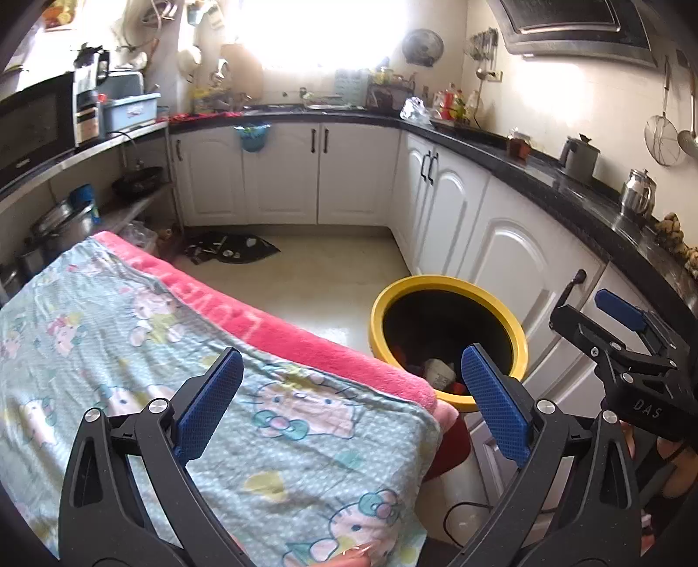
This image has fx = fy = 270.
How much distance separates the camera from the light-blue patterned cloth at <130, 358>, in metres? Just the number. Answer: 0.230
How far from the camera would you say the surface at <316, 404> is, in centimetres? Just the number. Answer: 23.5
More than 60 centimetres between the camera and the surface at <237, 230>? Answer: Yes.
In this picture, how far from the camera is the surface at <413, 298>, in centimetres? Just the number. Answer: 49.0
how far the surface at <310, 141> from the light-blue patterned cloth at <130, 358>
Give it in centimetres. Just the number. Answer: 127.4
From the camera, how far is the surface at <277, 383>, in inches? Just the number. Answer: 9.7
